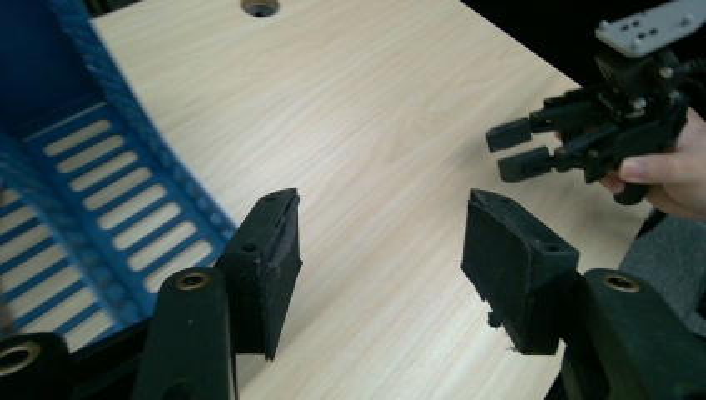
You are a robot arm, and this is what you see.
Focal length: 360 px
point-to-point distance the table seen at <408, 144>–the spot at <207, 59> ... 25.0 cm
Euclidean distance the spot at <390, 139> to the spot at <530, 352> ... 33.6 cm
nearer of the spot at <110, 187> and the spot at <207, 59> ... The spot at <110, 187>
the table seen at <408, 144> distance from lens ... 39.8 cm
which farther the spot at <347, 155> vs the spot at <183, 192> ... The spot at <347, 155>
